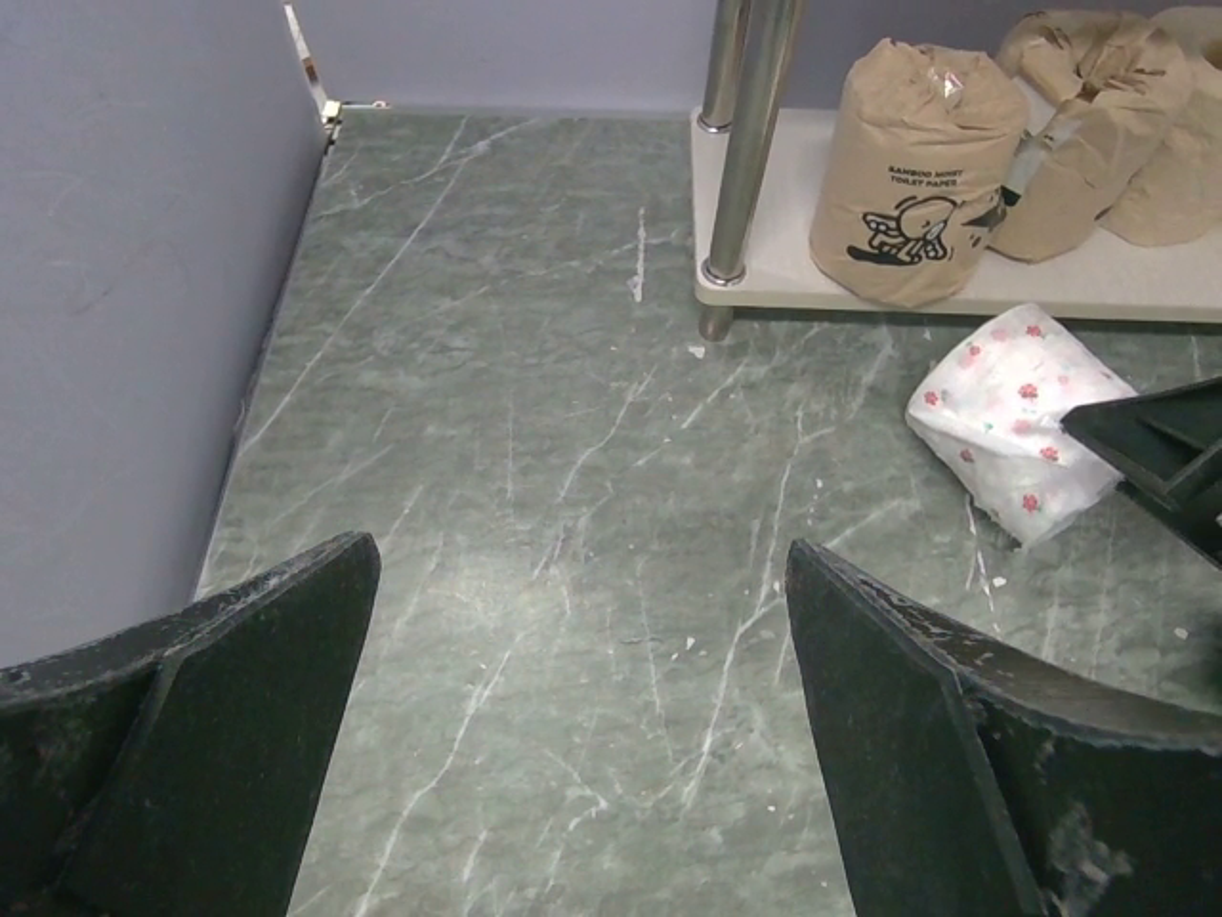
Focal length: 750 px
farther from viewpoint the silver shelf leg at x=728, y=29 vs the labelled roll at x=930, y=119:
the silver shelf leg
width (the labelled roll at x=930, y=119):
101mm
